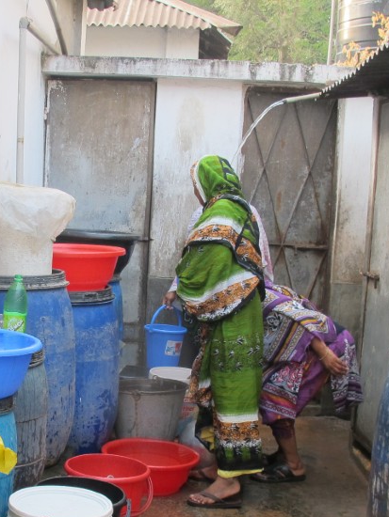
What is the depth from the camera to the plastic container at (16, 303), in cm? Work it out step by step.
Opposite edges: (19, 275), (13, 331)
Actual span across the line of sight ~ 29.1 cm
Span in the image = sqrt((19 - 13)**2 + (331 - 275)**2) = 56 px
Focal length ~ 820 px
Depth = focal length * actual span / span in the image = 820 * 29.1 / 56 = 426.1 cm
